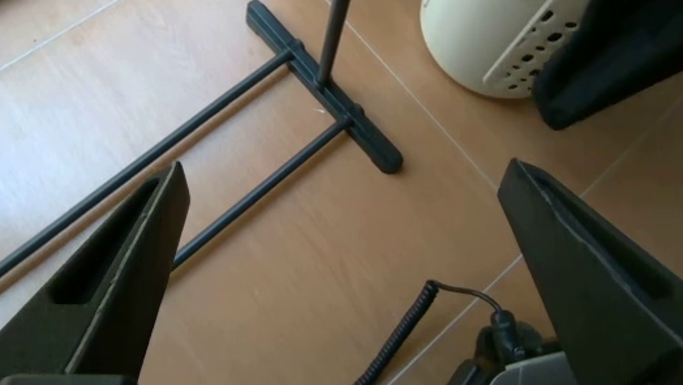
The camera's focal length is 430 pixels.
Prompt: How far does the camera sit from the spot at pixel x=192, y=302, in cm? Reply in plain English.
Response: Along the camera's viewing axis, the spot at pixel x=192, y=302 is 67 cm out.

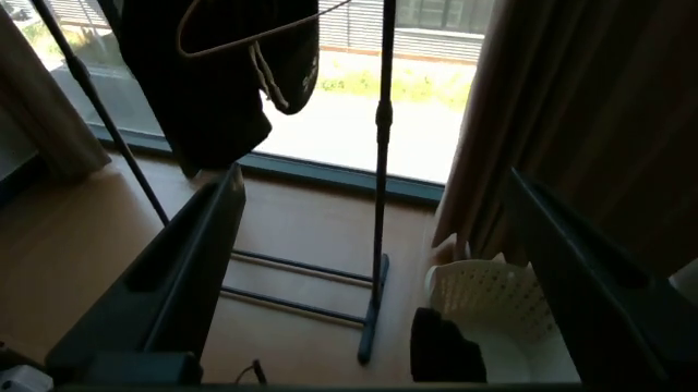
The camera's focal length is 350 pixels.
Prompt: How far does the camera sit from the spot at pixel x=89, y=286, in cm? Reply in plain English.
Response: Along the camera's viewing axis, the spot at pixel x=89, y=286 is 136 cm out.

